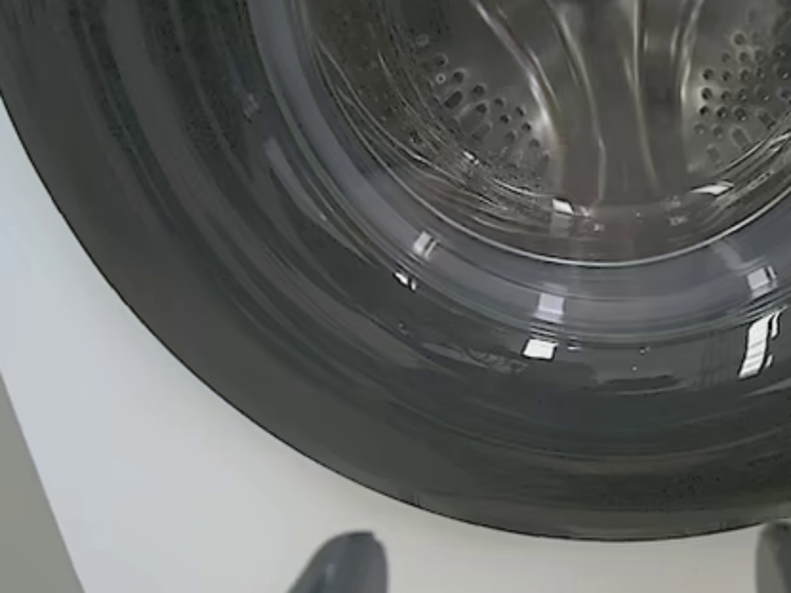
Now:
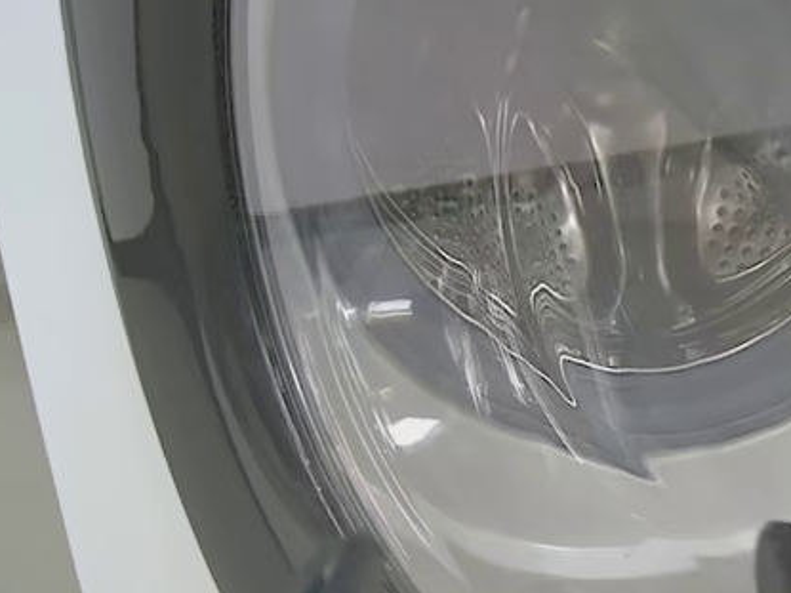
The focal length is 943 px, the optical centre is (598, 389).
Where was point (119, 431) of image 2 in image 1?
[78, 361]
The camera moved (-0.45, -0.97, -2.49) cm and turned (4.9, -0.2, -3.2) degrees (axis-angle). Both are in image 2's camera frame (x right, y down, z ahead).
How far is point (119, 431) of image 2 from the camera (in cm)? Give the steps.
In image 1: (78, 361)
Lens distortion: small
With the camera's turn undone = (78, 361) rotated by (-4.9, 0.2, 3.2) degrees = (83, 413)
Shift in x = 83 - 119 = -36 px
Pixels from centre = 83 - 598 = -515 px
Depth = (focal length * move right - pixels from centre * move ahead) / shift = (943 * (-0.45) - (-515) * (-2.49)) / (-36) = (-424.35 - 1282.35) / (-36) = -1706.7 / (-36) = 47.4 cm
